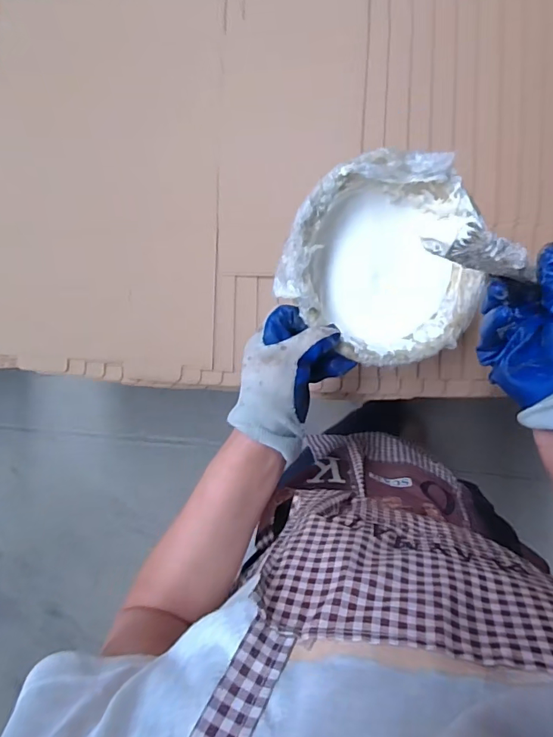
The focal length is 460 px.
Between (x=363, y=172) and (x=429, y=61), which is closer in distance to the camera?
(x=363, y=172)

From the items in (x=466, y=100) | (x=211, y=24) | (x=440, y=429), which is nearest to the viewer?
(x=466, y=100)

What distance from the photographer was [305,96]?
1.947 ft

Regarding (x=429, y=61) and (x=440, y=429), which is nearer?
(x=429, y=61)

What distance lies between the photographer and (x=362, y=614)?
0.254m

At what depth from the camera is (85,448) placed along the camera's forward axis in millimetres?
1608

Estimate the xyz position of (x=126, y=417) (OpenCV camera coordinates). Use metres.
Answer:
(-0.509, 0.165, 1.566)

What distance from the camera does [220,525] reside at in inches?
16.15

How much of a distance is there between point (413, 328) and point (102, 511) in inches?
58.74

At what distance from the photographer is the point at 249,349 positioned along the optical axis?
1.361 feet

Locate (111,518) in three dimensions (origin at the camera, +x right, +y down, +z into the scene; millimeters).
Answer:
(-589, 536, 1643)

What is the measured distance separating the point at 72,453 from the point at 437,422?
1224mm

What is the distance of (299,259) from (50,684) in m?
0.357

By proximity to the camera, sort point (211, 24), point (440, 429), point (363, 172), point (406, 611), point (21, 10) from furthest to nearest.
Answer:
point (440, 429), point (21, 10), point (211, 24), point (363, 172), point (406, 611)

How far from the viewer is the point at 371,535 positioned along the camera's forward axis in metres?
0.323

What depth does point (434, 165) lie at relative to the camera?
0.422 m

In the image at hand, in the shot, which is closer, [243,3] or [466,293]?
[466,293]

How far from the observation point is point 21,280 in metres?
0.766

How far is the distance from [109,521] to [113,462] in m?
0.229

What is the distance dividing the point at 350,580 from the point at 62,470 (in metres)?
1.587

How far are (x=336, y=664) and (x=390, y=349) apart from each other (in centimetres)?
29.0

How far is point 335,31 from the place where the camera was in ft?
1.908

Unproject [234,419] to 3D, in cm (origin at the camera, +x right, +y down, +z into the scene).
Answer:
(-3.6, 4.4, 39.6)
